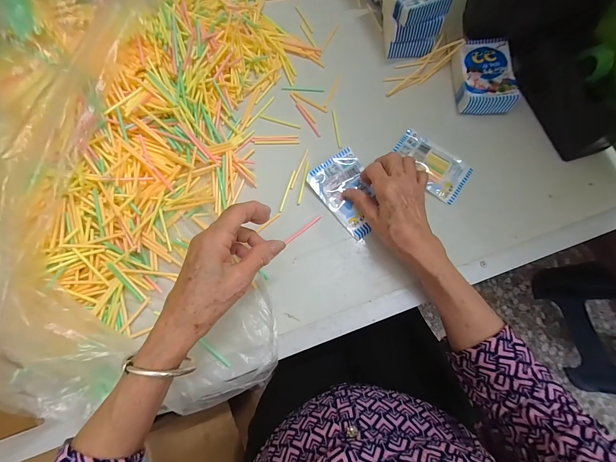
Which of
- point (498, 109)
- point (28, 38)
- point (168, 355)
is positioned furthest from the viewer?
point (498, 109)

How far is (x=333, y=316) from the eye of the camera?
0.347m

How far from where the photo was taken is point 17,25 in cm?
32.9

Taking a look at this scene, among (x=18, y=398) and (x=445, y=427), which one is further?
(x=445, y=427)

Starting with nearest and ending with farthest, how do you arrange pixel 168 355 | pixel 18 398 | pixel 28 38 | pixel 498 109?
pixel 168 355 < pixel 18 398 < pixel 28 38 < pixel 498 109

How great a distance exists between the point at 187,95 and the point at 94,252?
0.238 m

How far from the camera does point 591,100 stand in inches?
13.86

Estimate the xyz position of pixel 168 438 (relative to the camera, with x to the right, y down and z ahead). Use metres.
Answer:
(-0.201, 0.298, 0.420)

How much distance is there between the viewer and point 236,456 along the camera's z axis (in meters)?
0.457

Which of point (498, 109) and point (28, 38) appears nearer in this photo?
point (28, 38)

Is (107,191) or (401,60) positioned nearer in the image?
(107,191)

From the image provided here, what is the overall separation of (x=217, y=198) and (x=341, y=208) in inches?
6.43

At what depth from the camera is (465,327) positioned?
0.996ft

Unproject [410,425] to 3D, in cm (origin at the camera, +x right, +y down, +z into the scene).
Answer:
(11.6, 22.1, 33.0)

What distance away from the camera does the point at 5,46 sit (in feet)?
1.051

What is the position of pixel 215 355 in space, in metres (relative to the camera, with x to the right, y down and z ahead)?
(-0.107, 0.143, 0.336)

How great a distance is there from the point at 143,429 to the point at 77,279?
0.707 ft

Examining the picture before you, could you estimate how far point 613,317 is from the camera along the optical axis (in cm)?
94.5

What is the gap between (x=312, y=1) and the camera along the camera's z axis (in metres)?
0.483

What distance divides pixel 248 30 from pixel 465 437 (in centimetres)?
63.3

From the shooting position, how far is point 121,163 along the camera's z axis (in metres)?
0.369

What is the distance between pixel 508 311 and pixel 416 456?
0.899 m

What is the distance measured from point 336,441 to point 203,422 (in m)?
0.249
